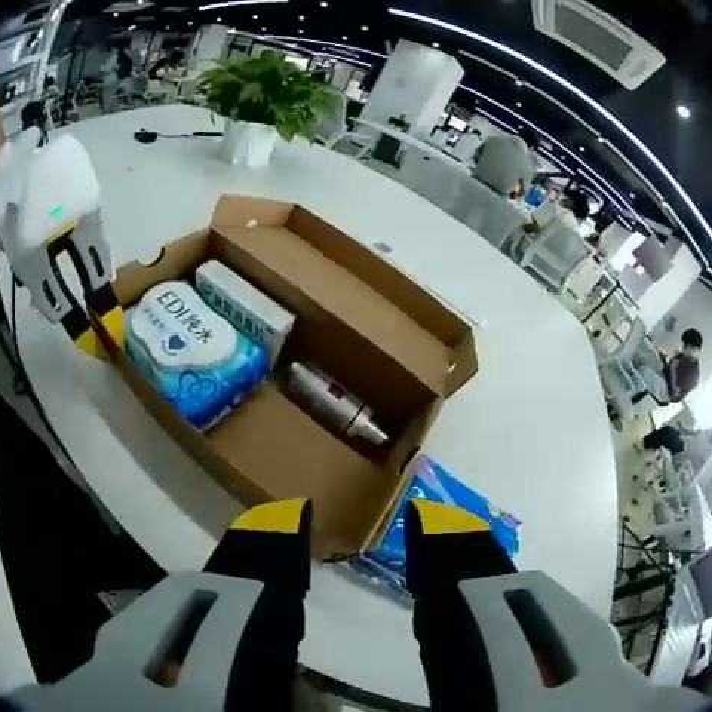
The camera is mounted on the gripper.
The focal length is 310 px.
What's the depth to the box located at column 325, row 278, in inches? 14.4in.
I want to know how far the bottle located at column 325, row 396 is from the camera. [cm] 29.4cm.
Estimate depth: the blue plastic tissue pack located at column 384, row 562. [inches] 7.8in.
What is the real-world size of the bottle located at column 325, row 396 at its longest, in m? 0.113m.
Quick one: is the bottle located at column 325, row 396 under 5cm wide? Yep.
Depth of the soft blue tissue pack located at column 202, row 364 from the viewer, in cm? 23.2cm.
